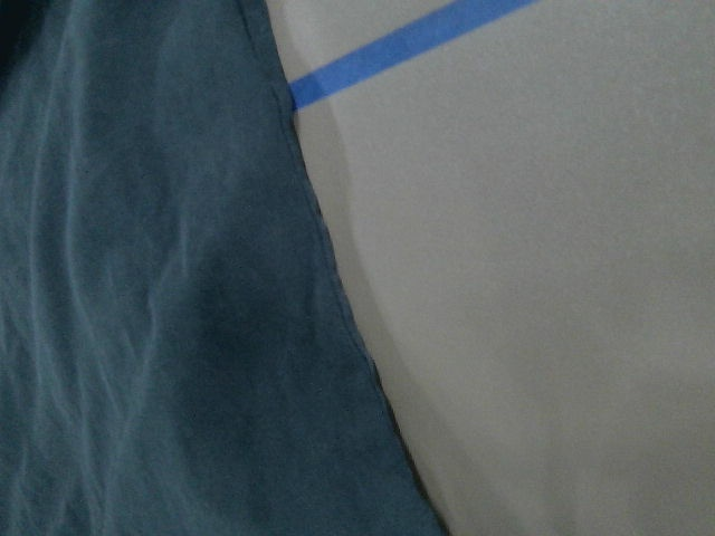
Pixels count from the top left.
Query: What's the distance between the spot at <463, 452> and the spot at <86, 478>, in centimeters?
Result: 18.5 cm
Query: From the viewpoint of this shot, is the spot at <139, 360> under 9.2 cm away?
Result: No
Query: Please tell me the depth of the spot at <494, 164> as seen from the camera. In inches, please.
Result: 5.9 in
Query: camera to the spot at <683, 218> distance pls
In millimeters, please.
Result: 131 mm
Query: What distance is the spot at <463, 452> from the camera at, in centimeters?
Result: 16.1 cm
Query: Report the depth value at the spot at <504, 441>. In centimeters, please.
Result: 15.5 cm
